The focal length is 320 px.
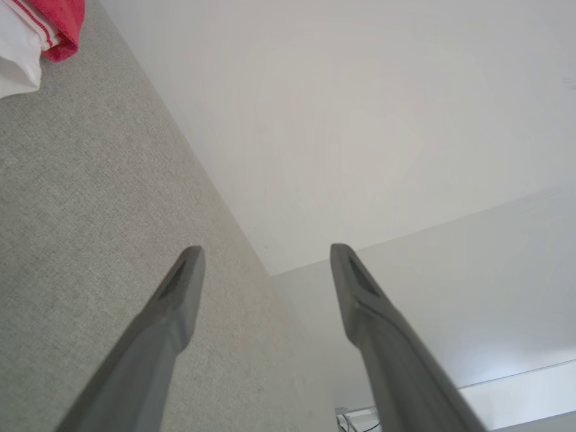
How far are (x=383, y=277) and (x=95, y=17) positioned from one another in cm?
81.1

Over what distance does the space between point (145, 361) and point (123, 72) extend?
0.326 meters

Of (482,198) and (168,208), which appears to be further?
(482,198)

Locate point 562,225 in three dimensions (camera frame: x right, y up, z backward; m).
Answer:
(0.676, -0.022, -0.789)

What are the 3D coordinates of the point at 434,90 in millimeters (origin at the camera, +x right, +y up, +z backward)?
(270, 232, -596)

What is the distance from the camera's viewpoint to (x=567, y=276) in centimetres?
89.3

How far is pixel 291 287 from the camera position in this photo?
0.968 metres

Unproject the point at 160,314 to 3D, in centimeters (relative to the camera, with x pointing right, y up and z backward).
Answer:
(-3.1, -2.4, -7.5)

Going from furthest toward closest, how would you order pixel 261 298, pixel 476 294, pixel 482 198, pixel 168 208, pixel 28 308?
pixel 476 294 → pixel 482 198 → pixel 261 298 → pixel 168 208 → pixel 28 308

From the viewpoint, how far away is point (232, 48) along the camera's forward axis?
53.7 centimetres

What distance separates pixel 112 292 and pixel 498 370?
1.432 metres

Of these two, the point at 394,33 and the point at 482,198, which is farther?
the point at 482,198

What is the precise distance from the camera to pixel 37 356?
0.145 m

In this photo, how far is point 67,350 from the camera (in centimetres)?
16.0

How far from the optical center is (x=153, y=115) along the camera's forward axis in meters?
0.339

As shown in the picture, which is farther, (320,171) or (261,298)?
(320,171)

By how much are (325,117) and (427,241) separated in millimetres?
418

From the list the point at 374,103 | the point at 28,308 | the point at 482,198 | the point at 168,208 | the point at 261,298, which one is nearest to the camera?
the point at 28,308

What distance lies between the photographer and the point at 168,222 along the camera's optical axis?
28.7cm

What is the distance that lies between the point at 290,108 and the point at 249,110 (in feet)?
0.255

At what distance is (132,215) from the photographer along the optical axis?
0.241 m

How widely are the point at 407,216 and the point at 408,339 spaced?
0.729m

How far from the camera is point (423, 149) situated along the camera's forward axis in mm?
662
